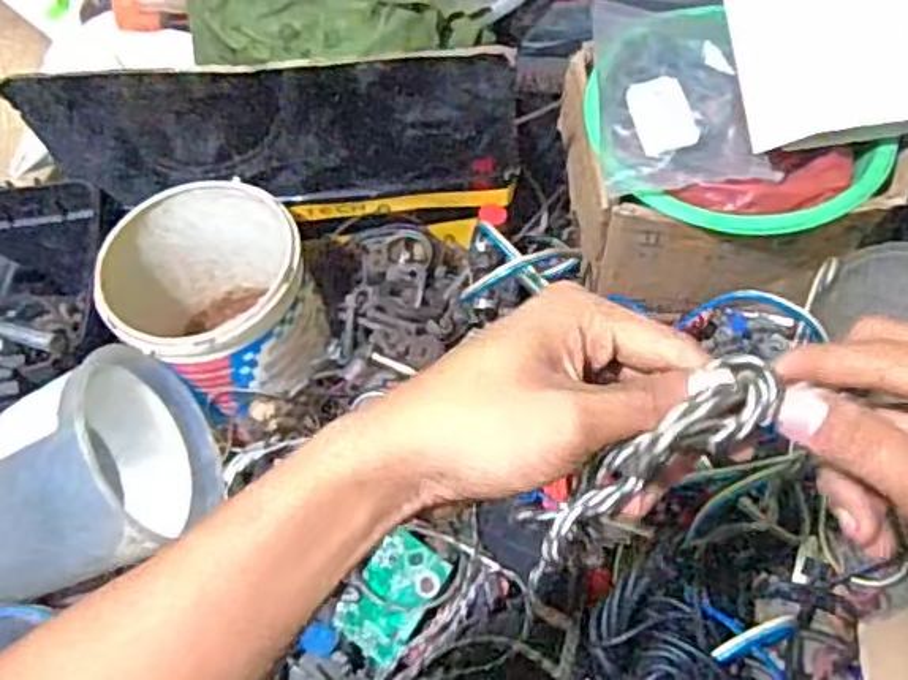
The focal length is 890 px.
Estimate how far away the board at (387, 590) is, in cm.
77.9
